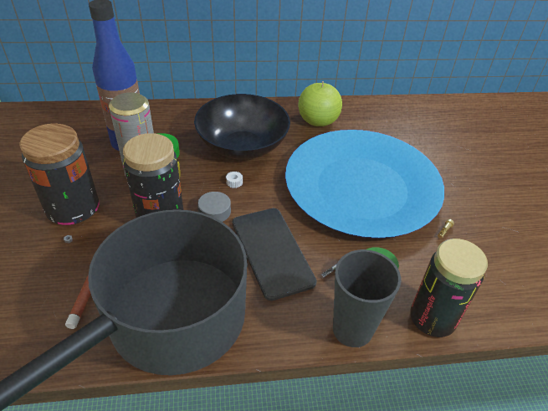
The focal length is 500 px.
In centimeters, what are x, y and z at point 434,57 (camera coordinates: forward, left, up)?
(115.2, -36.9, 34.0)

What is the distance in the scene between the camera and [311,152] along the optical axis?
0.832 metres

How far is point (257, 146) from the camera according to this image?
2.812ft

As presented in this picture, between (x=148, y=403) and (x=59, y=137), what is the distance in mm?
919

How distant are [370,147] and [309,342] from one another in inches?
15.12

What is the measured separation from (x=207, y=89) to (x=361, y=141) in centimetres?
44.6

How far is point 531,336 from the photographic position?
618 millimetres

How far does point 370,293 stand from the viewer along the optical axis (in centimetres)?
59.8

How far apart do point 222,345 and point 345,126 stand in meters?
0.494

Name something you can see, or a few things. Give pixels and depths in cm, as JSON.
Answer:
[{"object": "cup", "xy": [365, 284], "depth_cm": 59.4}, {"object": "pot", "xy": [147, 293], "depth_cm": 64.0}, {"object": "bottle", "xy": [110, 62], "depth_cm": 73.3}, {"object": "phone", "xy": [274, 254], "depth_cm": 68.6}]

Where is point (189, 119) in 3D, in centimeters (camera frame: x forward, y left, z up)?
(91.0, 15.0, 15.3)

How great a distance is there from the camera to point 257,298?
0.645 meters

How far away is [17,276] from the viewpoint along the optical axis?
0.657 meters

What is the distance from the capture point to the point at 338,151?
84.7 centimetres

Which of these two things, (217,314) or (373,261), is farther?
(373,261)

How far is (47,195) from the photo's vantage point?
0.675m

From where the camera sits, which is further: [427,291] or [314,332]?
[314,332]

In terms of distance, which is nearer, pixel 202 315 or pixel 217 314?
pixel 217 314
